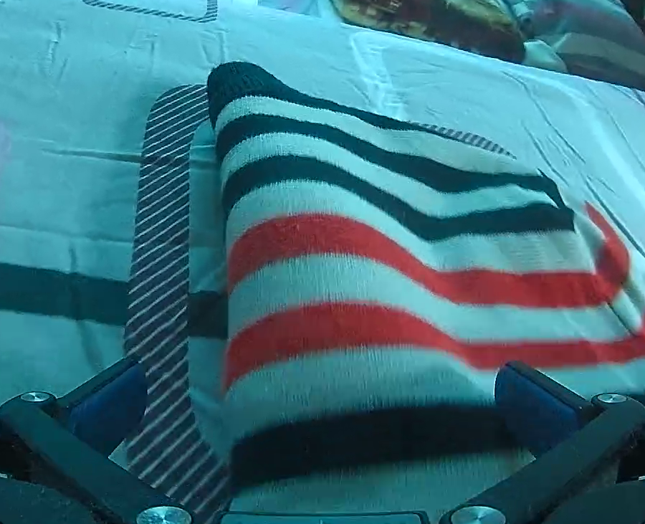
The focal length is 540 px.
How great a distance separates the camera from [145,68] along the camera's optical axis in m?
0.30

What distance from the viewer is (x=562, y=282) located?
227 millimetres

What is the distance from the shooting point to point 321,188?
19.3cm

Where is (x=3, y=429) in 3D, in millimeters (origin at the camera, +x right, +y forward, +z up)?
(-60, 84, -32)

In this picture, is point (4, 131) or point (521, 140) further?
point (521, 140)

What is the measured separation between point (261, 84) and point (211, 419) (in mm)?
156

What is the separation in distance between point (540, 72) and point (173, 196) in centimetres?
42.2

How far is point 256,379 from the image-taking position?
150mm

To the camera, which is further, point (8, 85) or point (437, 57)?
point (437, 57)

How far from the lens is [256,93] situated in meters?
0.24

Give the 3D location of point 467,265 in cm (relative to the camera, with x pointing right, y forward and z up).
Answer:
(6.0, 21.5, -0.2)

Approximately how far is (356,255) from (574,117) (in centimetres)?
37.8

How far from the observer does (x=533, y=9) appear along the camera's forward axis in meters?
1.26

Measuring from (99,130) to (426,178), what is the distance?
16.7cm

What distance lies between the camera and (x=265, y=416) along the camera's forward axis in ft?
0.47

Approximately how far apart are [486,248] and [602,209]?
19.0cm

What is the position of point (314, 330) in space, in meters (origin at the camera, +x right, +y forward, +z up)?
(-0.002, 0.154, -0.020)

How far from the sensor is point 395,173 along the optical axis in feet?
0.77

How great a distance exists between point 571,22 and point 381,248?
4.534 ft

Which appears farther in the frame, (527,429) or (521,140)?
(521,140)

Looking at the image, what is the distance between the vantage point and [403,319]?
0.16 m

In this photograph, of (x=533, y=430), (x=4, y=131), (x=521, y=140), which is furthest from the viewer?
(x=521, y=140)

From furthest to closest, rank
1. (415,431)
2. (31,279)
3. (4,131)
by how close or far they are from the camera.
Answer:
(4,131)
(31,279)
(415,431)
